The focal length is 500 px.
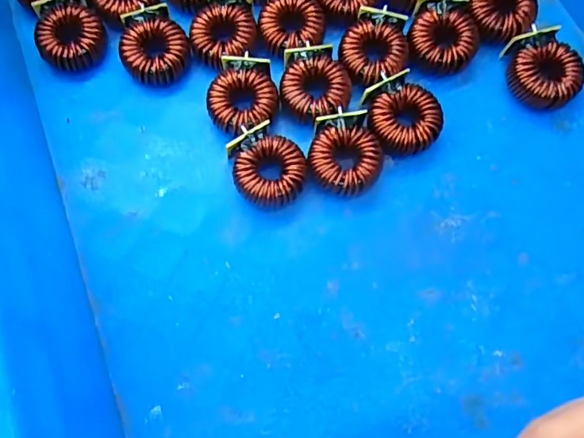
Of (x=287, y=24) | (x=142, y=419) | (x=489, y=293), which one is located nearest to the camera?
(x=142, y=419)

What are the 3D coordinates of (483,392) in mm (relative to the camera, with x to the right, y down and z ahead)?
(88, 80, 234)

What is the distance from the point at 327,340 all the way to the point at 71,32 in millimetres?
212

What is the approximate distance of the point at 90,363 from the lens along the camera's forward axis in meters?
0.21

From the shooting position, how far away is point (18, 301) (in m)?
0.17

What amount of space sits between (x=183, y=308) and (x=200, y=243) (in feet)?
0.11

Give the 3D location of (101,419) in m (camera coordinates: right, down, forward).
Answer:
(-0.079, 0.082, 0.203)

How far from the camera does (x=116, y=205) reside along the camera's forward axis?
0.842 feet

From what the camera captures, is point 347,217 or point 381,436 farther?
point 347,217

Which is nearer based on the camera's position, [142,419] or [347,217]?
[142,419]

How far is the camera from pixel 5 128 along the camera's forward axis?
0.695ft

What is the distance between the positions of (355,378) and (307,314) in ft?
0.12

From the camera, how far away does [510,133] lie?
0.27 meters

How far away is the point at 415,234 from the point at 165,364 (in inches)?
5.43

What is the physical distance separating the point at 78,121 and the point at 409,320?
0.665ft

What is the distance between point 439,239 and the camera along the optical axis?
255mm

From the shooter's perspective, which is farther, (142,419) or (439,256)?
(439,256)

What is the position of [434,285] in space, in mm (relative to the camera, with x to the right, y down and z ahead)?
(70, 33, 249)

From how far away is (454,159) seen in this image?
26.8 cm

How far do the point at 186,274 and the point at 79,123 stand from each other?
104 mm

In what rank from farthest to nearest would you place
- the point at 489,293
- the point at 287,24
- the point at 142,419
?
the point at 287,24
the point at 489,293
the point at 142,419

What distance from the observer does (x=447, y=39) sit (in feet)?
0.89

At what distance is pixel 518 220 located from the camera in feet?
0.84
